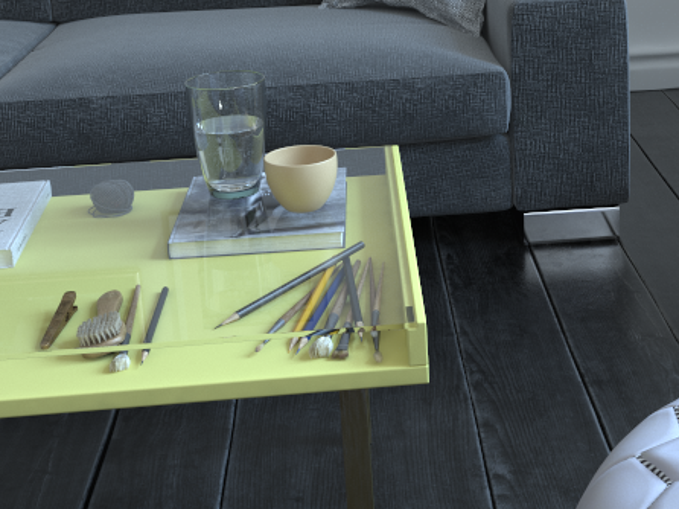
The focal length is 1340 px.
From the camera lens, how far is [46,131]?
2.42 metres

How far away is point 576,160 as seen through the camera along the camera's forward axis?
2.48 metres

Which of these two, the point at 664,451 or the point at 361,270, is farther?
the point at 361,270

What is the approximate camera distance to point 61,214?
1094 cm

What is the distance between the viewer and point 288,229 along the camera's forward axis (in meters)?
11.2

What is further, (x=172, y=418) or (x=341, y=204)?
(x=341, y=204)

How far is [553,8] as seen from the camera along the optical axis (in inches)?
93.7

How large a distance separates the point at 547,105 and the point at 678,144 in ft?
2.60

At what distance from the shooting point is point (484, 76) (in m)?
2.40

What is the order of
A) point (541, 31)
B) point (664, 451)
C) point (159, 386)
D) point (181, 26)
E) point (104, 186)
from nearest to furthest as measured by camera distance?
point (664, 451) → point (159, 386) → point (541, 31) → point (181, 26) → point (104, 186)

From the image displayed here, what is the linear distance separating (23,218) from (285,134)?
8684mm

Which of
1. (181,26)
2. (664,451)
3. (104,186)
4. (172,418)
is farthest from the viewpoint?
(104,186)

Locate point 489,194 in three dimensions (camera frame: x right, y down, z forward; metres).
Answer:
(0.28, -0.11, 2.51)

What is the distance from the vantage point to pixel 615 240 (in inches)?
101

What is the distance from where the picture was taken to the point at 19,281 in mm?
10701

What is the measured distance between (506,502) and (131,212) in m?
9.54

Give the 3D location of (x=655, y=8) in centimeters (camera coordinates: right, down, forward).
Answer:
(86, -66, 354)

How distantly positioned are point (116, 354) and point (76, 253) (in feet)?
31.7

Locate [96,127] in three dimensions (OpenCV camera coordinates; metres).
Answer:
(-0.43, -0.23, 2.42)

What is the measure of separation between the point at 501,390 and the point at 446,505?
1.04 feet

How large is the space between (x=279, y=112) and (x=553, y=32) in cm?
52

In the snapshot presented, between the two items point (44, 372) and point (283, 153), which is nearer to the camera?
point (44, 372)

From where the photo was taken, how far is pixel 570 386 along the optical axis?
202 cm
